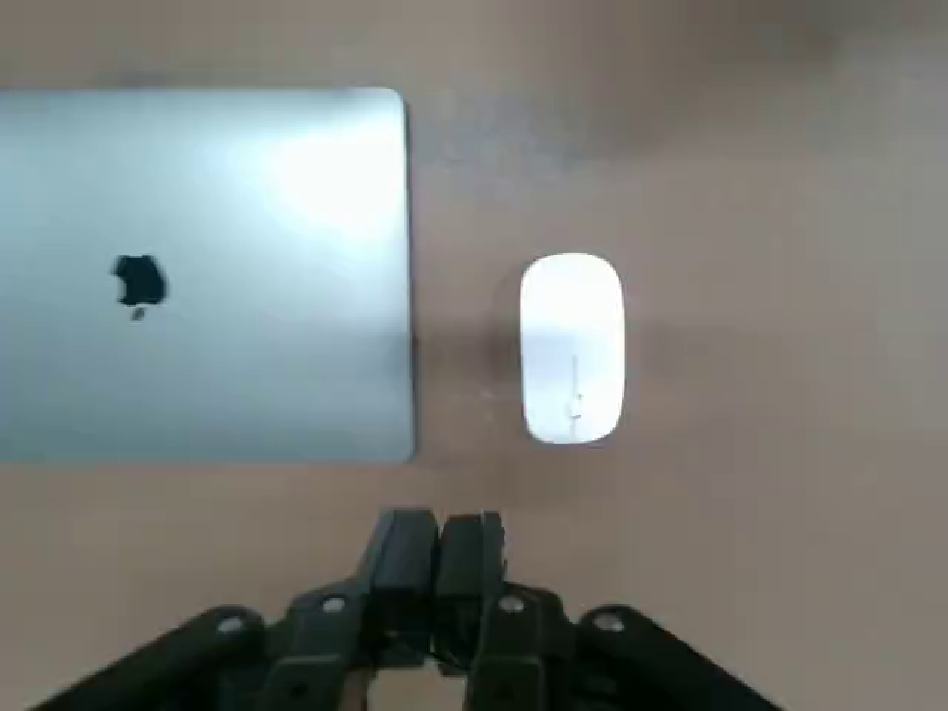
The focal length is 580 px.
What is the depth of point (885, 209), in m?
0.330
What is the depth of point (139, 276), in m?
0.325
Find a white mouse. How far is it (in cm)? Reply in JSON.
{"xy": [571, 292], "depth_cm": 32.7}
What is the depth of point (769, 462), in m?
0.358
